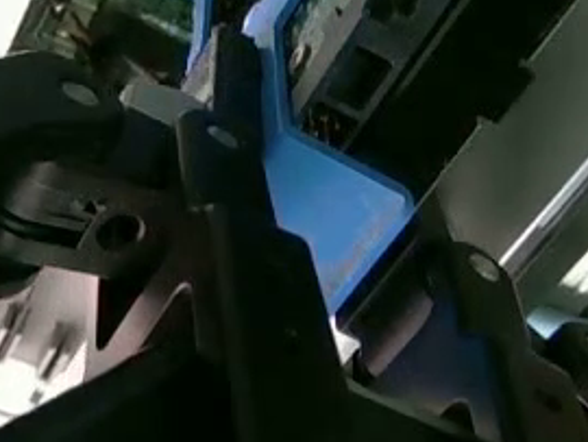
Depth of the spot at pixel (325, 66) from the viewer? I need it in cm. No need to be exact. 14 cm
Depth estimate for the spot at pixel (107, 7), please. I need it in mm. 472 mm
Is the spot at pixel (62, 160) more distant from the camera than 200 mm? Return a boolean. False
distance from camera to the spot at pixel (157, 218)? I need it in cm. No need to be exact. 11 cm
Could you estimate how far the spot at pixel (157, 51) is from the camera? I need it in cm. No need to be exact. 42 cm
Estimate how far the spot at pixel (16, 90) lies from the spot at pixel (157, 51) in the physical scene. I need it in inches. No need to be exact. 13 in
